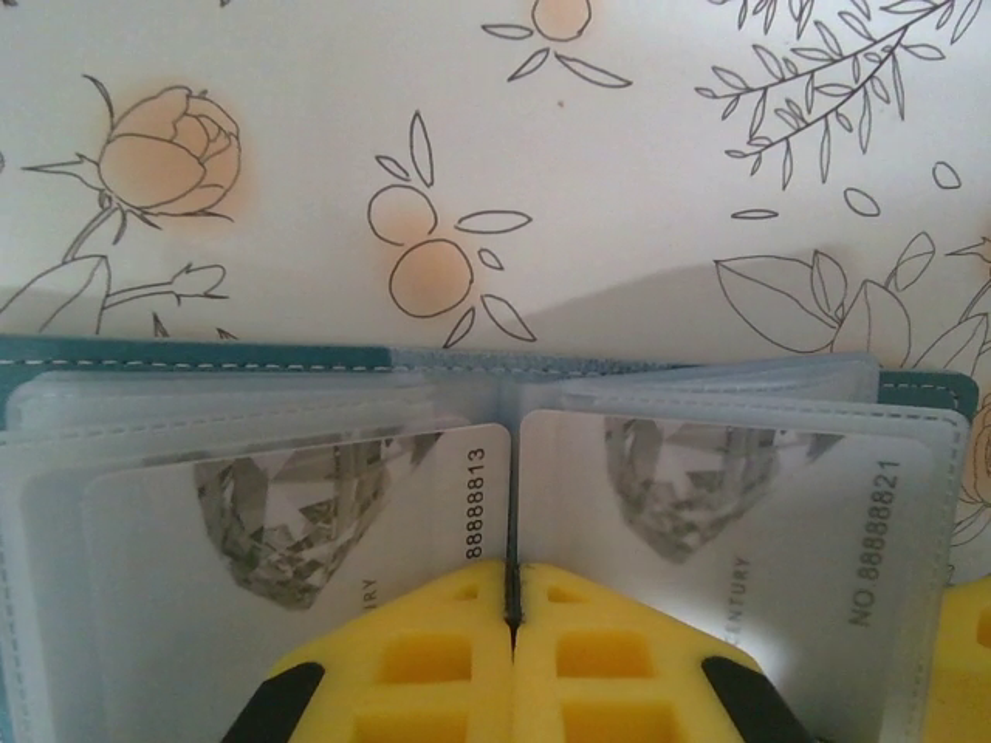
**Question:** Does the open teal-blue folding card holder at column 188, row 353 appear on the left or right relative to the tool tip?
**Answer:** Left.

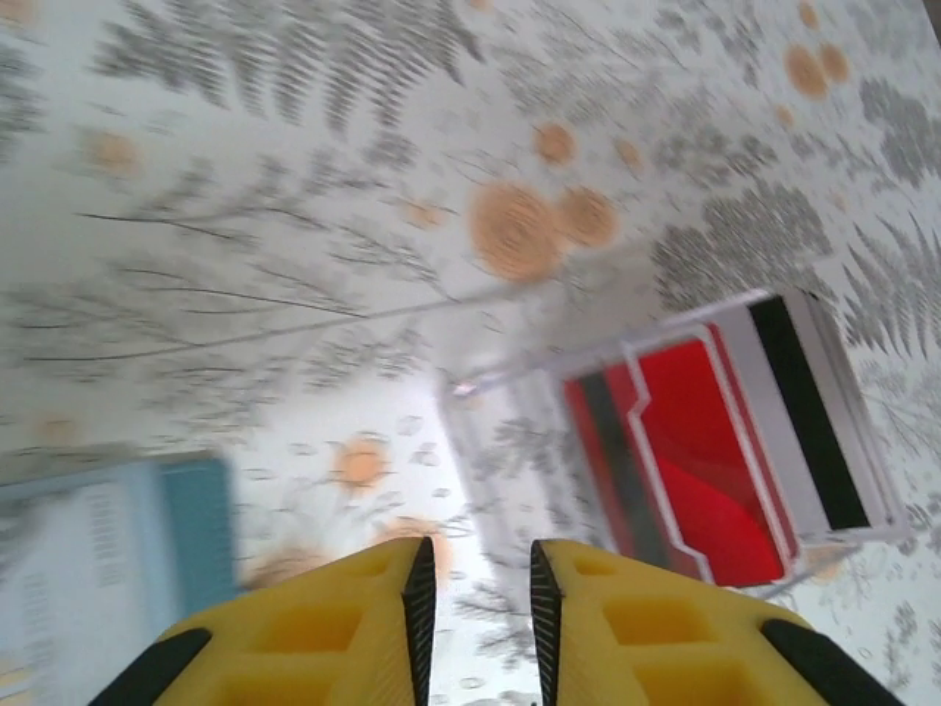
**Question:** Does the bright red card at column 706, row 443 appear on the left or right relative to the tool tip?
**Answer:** Right.

